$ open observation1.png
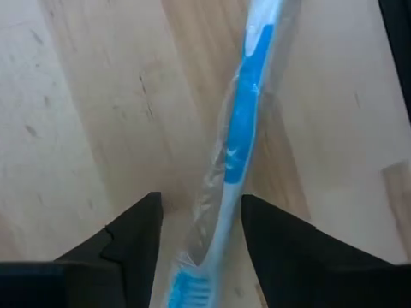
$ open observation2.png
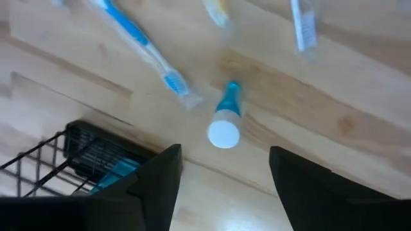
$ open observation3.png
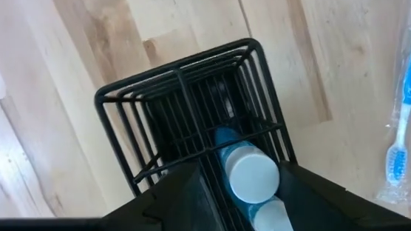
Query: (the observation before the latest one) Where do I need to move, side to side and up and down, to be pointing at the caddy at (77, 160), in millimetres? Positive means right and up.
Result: [-185, -93]
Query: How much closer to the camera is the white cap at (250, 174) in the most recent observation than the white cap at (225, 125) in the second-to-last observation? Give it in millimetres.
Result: 33
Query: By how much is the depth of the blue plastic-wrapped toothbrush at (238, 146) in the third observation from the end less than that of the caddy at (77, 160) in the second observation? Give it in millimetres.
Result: 168
